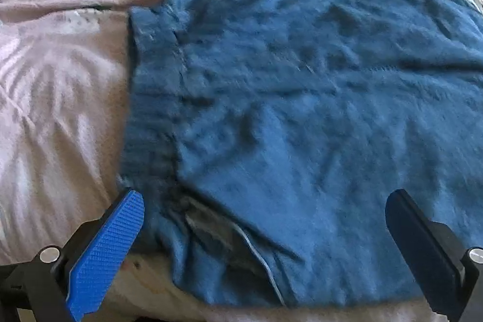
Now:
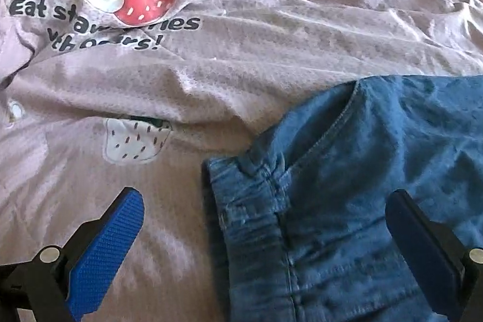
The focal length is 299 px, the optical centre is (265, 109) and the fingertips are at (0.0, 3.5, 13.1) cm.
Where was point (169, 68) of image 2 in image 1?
out of view
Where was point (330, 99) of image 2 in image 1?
out of view
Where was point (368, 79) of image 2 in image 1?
out of view
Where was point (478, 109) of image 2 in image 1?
out of view
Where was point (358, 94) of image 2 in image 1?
out of view
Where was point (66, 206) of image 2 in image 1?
[29, 61]
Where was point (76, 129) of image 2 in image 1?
[42, 22]
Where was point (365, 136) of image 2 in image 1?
out of view
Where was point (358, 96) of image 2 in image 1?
out of view
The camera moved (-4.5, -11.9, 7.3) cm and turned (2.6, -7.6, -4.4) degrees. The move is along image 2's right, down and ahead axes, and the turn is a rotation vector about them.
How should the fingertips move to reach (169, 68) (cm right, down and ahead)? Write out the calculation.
In image 1: out of view, so can't triangulate
Depth by eye ≈ 23.7 cm
Right of the camera ≈ -7.9 cm
Down from the camera ≈ -3.4 cm
From the fingertips = (right, down, depth) - fingertips = (-7.9, -3.4, 23.7) - (0.0, 3.5, 13.1) = (-7.9, -6.9, 10.6) cm
Would the fingertips close on that exact spot? no
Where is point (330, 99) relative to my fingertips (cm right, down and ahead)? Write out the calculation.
In image 1: out of view, so can't triangulate
Depth by eye ≈ 21.4 cm
Right of the camera = (x - centre x) × depth / focal length = (330 - 265) × 21.4 / 299 = 4.7 cm
Down from the camera = (y - centre y) × depth / focal length = (99 - 109) × 21.4 / 299 = -0.7 cm
From the fingertips = (right, down, depth) - fingertips = (4.7, -0.7, 21.4) - (0.0, 3.5, 13.1) = (4.7, -4.2, 8.3) cm
Would the fingertips close on that exact spot? no
